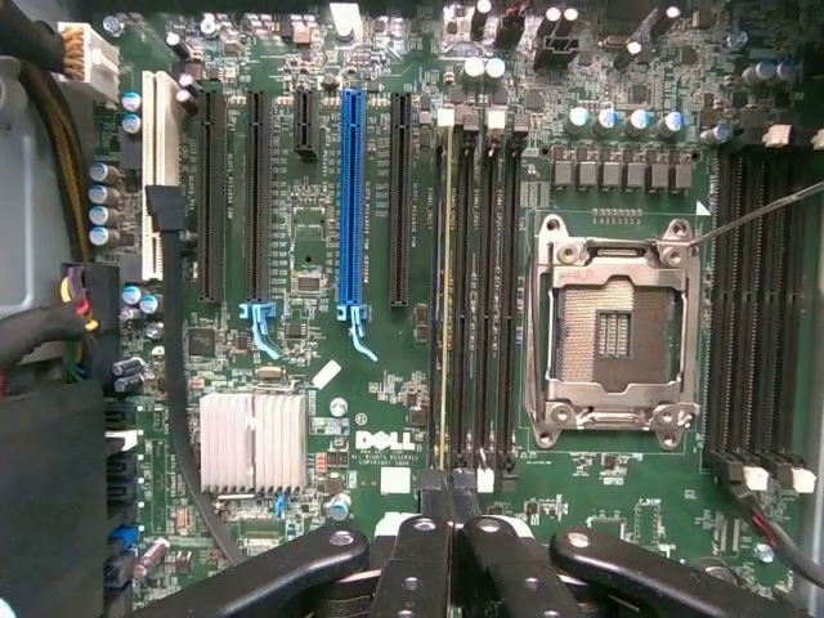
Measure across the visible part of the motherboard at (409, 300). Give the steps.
Actual size: about 30.6 cm
Edges: (123, 305), (810, 294)
Size in the image = sqrt((810 - 123)^2 + (305 - 294)^2) = 687 px
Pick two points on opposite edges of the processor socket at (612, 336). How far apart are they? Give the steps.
Actual size: about 8.3 cm
Edges: (611, 428), (614, 239)
Size in the image = sqrt((614 - 611)^2 + (428 - 239)^2) = 189 px
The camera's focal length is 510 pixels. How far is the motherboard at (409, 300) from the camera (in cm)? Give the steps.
Depth = focal length * actual size / size in the image = 510 * 30.6 / 687 = 22.7 cm
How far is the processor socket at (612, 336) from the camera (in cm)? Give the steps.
Depth = focal length * actual size / size in the image = 510 * 8.3 / 189 = 22.4 cm
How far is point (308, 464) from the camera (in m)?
0.229
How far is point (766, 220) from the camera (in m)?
0.221
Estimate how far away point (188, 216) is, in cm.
22.3
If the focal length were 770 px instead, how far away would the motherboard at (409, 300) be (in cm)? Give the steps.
Depth = focal length * actual size / size in the image = 770 * 30.6 / 687 = 34.3 cm
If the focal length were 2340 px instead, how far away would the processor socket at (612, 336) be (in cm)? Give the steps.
Depth = focal length * actual size / size in the image = 2340 * 8.3 / 189 = 102.8 cm
